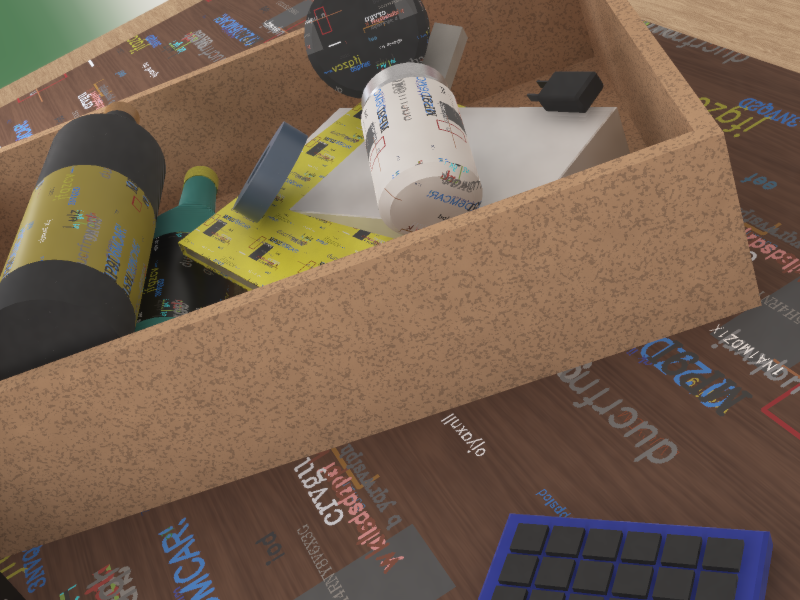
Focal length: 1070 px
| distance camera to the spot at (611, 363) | 63.2 cm |
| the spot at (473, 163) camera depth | 64.4 cm |
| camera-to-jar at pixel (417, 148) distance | 62.9 cm |
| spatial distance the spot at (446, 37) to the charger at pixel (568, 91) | 12.4 cm |
